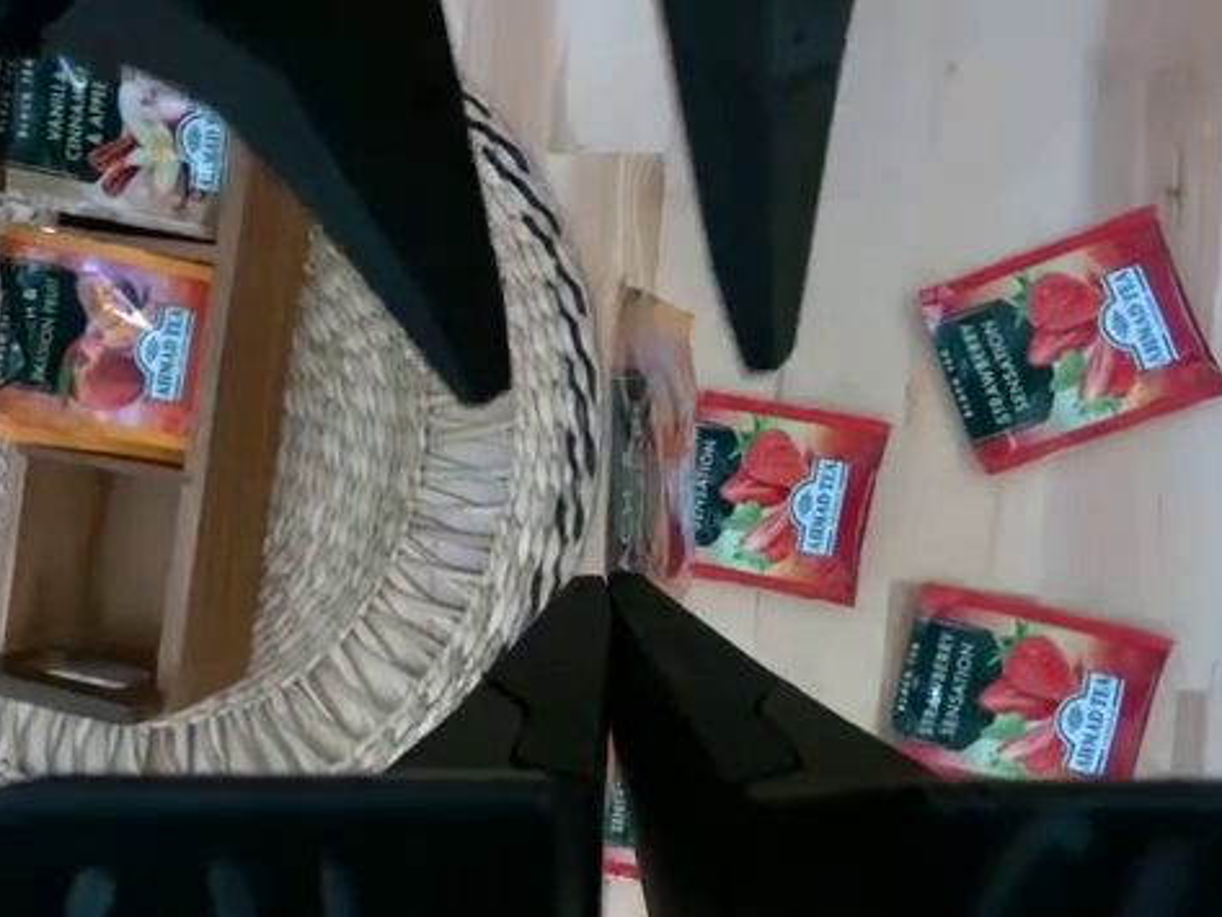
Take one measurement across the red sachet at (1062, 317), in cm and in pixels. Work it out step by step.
Physical span ≈ 6.2 cm
Edges: (1038, 252), (1105, 431)
Span in the image = √((1105 - 1038)² + (431 - 252)²) = 191 px
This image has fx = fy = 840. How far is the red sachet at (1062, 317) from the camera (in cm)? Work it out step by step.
Distance from the camera = focal length · physical span / span in the image = 840 · 6.2 / 191 = 27.3 cm
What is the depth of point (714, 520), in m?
0.29
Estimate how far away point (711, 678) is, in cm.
7.5
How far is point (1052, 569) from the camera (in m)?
0.27
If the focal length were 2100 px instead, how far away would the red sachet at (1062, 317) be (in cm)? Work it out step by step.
Distance from the camera = focal length · physical span / span in the image = 2100 · 6.2 / 191 = 68.2 cm
